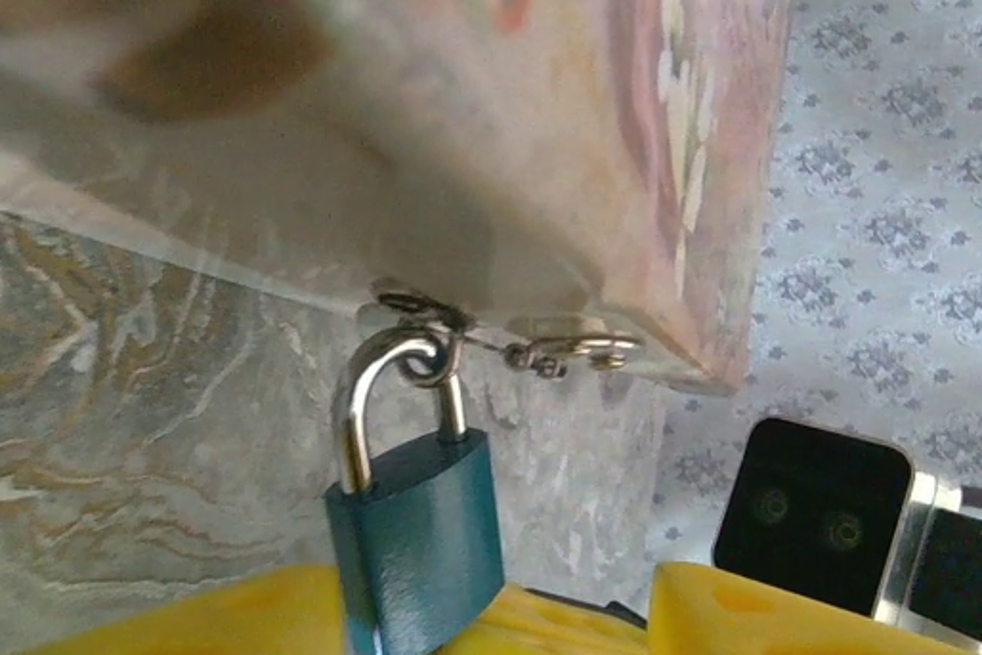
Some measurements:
Q1. Should the end effector go left or right so it's aligned with the padlock?
A1. left

